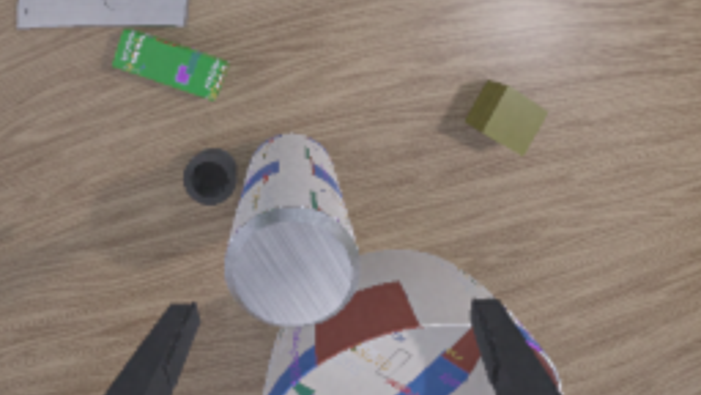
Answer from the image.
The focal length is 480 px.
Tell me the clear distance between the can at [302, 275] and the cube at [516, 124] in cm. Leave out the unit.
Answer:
9
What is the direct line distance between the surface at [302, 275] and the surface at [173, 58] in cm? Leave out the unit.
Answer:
15
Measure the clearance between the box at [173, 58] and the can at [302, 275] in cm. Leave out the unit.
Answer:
4
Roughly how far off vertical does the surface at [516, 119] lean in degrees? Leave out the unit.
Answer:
90
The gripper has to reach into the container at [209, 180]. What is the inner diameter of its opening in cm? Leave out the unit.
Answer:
2
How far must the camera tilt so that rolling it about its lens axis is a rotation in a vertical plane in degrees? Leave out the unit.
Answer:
69
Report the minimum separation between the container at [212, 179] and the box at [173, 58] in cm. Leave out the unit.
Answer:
3
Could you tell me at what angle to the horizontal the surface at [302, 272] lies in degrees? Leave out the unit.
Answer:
0
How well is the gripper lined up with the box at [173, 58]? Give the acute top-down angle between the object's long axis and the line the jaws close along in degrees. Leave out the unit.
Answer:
25
